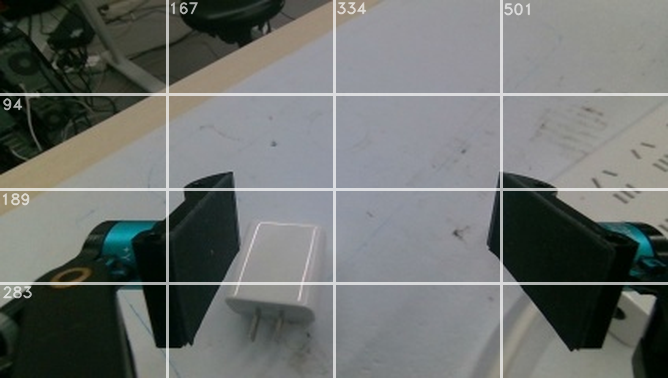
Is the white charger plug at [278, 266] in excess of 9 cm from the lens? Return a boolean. True
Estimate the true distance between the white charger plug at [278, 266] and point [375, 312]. Roughly 6.2 cm in a straight line.
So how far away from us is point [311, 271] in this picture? Estimated at 18.3 cm.
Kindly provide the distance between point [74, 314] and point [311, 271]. Around 13.4 cm, point to point.
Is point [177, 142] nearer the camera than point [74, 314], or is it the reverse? That would be point [74, 314].
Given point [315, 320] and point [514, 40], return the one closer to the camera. Point [315, 320] is nearer.
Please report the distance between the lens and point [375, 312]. Its depth is about 19.5 cm.
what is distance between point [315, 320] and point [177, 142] About 19.1 cm, straight-line.
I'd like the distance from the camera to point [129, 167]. 27.1 cm or so.
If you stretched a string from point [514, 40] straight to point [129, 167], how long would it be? Close to 39.2 cm.
